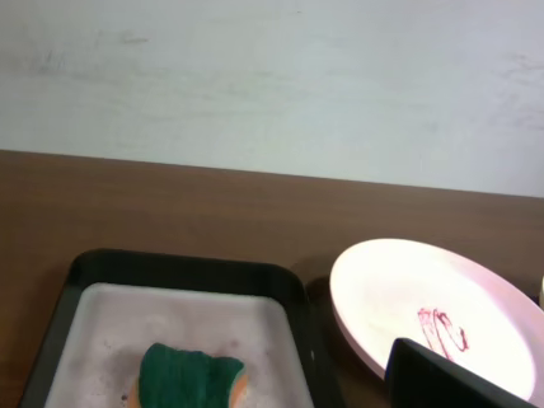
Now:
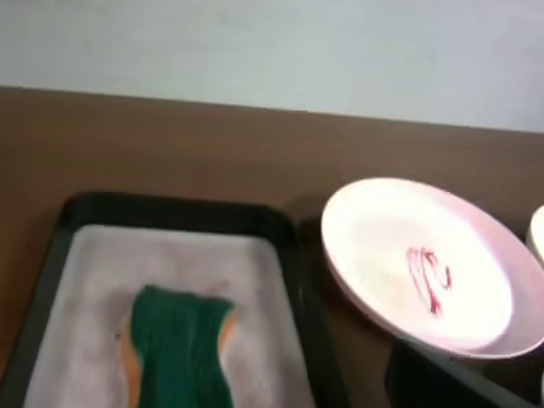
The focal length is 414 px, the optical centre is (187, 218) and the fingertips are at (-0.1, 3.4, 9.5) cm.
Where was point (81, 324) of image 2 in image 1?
[88, 385]
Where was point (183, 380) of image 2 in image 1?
out of view
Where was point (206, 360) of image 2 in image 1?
out of view
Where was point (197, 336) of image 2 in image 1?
[207, 396]
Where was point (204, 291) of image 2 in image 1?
[213, 351]
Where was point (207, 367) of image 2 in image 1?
out of view
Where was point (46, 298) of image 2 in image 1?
[52, 356]
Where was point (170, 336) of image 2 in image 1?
[180, 396]
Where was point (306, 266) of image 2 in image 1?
[318, 328]
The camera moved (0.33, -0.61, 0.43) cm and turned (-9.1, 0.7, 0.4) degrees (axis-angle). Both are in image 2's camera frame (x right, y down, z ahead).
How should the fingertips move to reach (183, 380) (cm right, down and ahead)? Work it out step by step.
Same point in image 1: out of view, so can't triangulate
Depth ≈ 23.3 cm
Right of the camera = (x - centre x) × depth / focal length = (183 - 187) × 23.3 / 414 = -0.2 cm
Down from the camera = (y - centre y) × depth / focal length = (380 - 218) × 23.3 / 414 = 9.1 cm
From the fingertips = (right, down, depth) - fingertips = (-0.2, 9.1, 23.3) - (-0.1, 3.4, 9.5) = (-0.1, 5.7, 13.8) cm
Between the fingers? no
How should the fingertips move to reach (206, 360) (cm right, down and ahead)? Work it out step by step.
Same point in image 1: out of view, so can't triangulate
Depth ≈ 24.2 cm
Right of the camera = (x - centre x) × depth / focal length = (206 - 187) × 24.2 / 414 = 1.1 cm
Down from the camera = (y - centre y) × depth / focal length = (360 - 218) × 24.2 / 414 = 8.3 cm
From the fingertips = (right, down, depth) - fingertips = (1.1, 8.3, 24.2) - (-0.1, 3.4, 9.5) = (1.2, 4.9, 14.7) cm
Between the fingers? no
